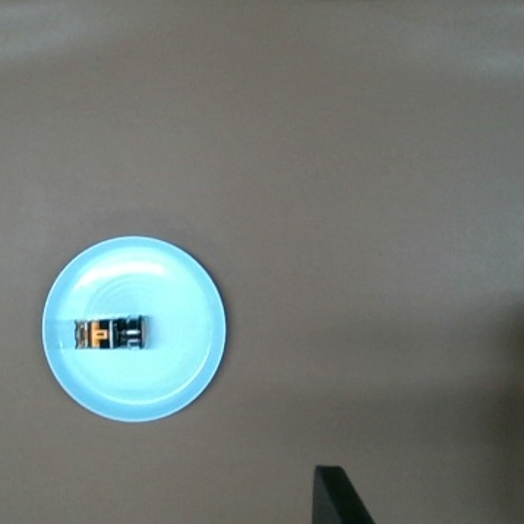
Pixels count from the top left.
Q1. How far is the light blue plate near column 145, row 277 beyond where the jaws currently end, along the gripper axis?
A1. 423 millimeters in the pointing direction.

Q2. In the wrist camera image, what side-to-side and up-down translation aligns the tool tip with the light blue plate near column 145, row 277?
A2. 28 millimeters to the left and 31 millimeters up.

